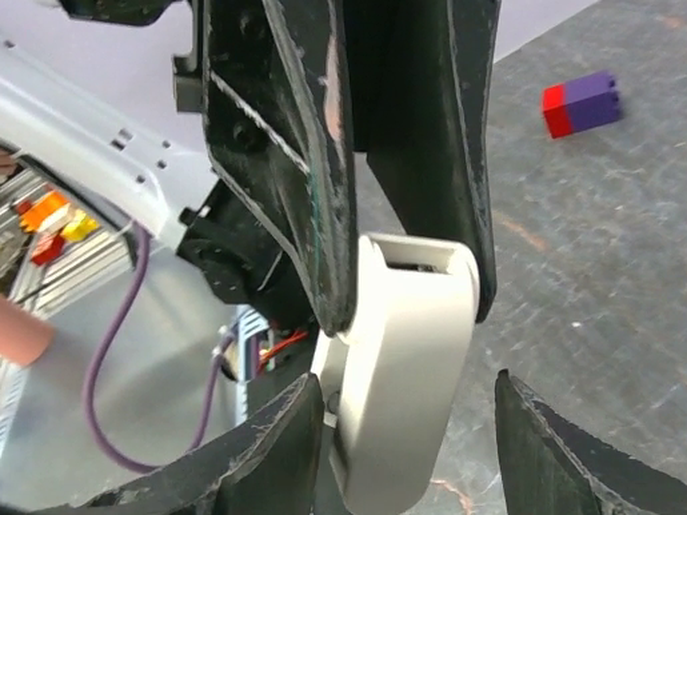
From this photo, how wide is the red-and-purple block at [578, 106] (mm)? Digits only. 44
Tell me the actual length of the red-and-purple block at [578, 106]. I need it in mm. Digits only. 64
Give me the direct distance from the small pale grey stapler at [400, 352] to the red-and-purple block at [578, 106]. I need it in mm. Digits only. 434
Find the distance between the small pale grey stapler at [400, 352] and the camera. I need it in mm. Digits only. 120
